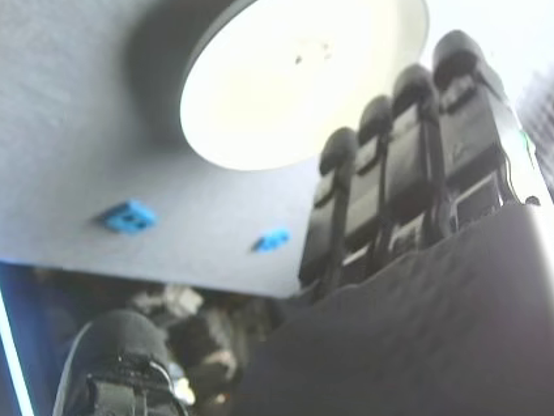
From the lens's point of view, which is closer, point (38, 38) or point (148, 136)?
point (38, 38)

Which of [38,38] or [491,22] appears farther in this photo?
[491,22]

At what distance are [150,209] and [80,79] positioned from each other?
0.168 m

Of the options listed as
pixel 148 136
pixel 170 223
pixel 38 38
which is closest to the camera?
pixel 38 38

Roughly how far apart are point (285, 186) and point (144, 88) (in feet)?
0.758

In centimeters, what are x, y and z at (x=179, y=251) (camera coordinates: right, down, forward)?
(-10.8, 5.0, 50.9)

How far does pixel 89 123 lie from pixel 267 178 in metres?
0.195

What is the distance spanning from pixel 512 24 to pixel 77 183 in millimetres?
401

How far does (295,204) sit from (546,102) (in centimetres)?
36.6

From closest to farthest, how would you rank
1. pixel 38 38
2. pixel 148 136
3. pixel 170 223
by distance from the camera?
pixel 38 38
pixel 148 136
pixel 170 223

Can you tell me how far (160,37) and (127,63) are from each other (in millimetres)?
24

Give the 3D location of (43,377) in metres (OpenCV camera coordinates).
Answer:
(-0.296, 0.218, 0.597)

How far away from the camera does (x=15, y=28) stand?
8.31 inches

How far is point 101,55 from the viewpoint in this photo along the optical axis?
243 mm

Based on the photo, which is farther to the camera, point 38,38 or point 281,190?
point 281,190

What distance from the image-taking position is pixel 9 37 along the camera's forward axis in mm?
214

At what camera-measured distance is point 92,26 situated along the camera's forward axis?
226 millimetres

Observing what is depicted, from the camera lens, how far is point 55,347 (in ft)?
2.094

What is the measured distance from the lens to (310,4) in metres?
0.270

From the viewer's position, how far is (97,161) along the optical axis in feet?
1.036

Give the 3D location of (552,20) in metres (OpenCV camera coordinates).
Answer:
(0.285, -0.197, 0.414)

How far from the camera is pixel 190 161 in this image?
14.30 inches

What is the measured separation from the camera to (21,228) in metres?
0.345
